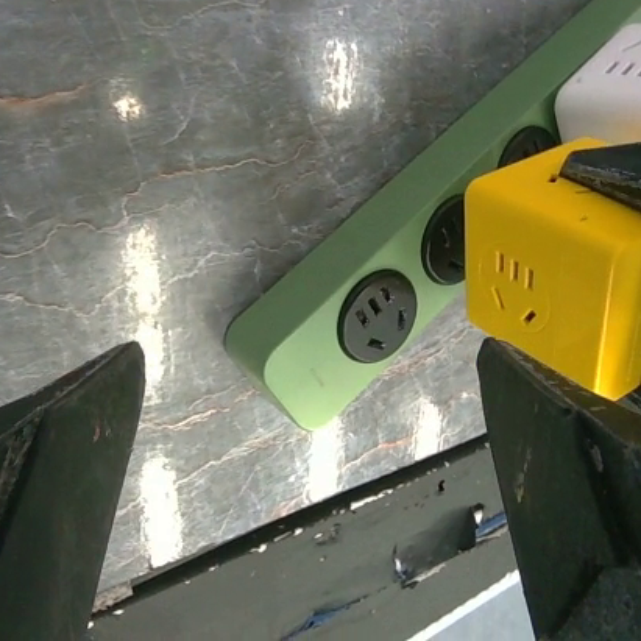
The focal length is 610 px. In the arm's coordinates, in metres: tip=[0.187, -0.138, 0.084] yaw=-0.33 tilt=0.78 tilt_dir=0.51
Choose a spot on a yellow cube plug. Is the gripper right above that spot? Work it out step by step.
Yellow cube plug: pixel (607, 290)
Going straight down, the gripper lands at: (186, 263)
Error right in the image ≈ 0.075 m
Error up in the image ≈ 0.008 m, ignoring height (the point only appears below the landing spot because of the viewpoint)
Image right, in the arm's axes = (cos(yaw), sin(yaw)) = (cos(-0.33), sin(-0.33)) = (0.946, -0.324)
Image up, in the arm's axes = (-sin(yaw), cos(yaw)) = (0.324, 0.946)
Move = error right * image right + error up * image up = 0.075 * (0.946, -0.324) + 0.008 * (0.324, 0.946) = (0.074, -0.017) m
Goal = tip + move = (0.187, -0.138) + (0.074, -0.017) = (0.261, -0.155) m
Length of the move = sqrt(0.074^2 + (-0.017)^2) = 0.076 m
Lined up (within 0.02 m)? 0.076 >= 0.02, so no
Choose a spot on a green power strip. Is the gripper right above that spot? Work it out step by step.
Green power strip: pixel (284, 343)
Going straight down, the gripper lands at: (186, 263)
Error right in the image ≈ 0.021 m
Error up in the image ≈ -0.025 m
Image right, in the arm's axes = (cos(yaw), sin(yaw)) = (cos(-0.33), sin(-0.33)) = (0.946, -0.324)
Image up, in the arm's axes = (-sin(yaw), cos(yaw)) = (0.324, 0.946)
Move = error right * image right + error up * image up = 0.021 * (0.946, -0.324) + (-0.025) * (0.324, 0.946) = (0.012, -0.030) m
Goal = tip + move = (0.187, -0.138) + (0.012, -0.030) = (0.199, -0.168) m
Length of the move = sqrt(0.012^2 + (-0.030)^2) = 0.032 m
Lined up (within 0.02 m)? 0.032 >= 0.02, so no
